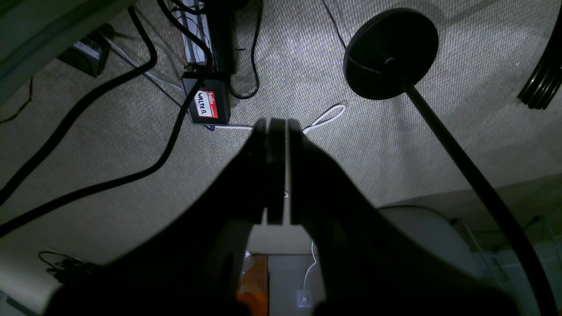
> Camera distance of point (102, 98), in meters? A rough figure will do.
0.66
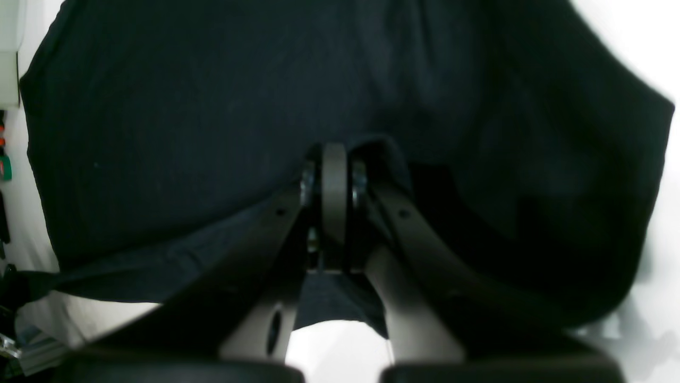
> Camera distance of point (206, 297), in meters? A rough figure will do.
0.06
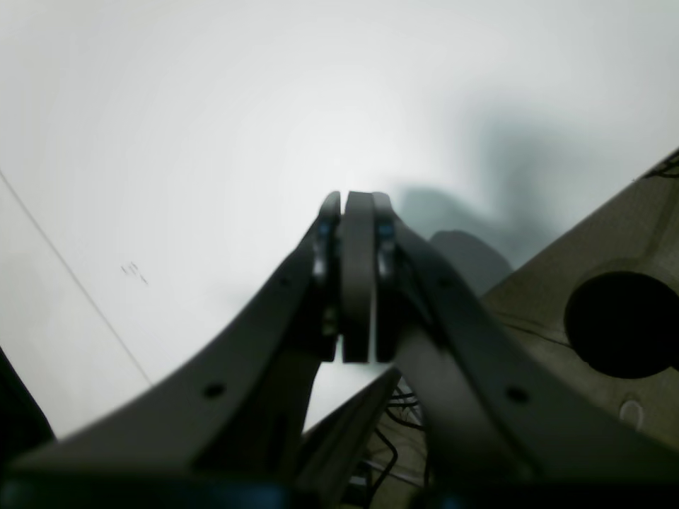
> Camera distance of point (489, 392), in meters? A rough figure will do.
0.06
